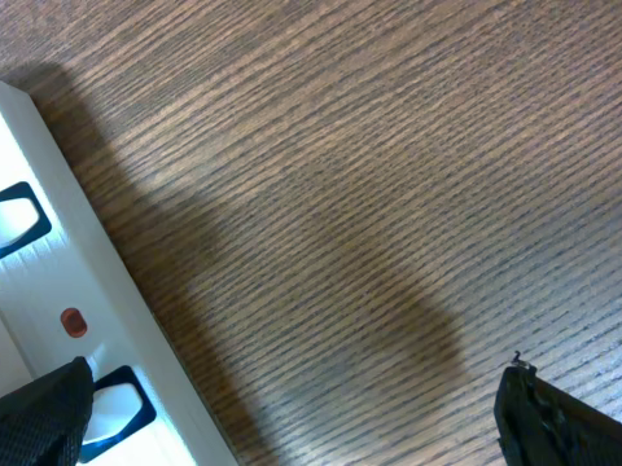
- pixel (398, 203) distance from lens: 114 mm
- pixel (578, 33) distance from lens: 108 mm
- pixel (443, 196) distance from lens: 112 mm
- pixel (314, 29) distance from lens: 116 mm
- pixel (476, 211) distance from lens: 112 mm
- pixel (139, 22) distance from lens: 122 mm
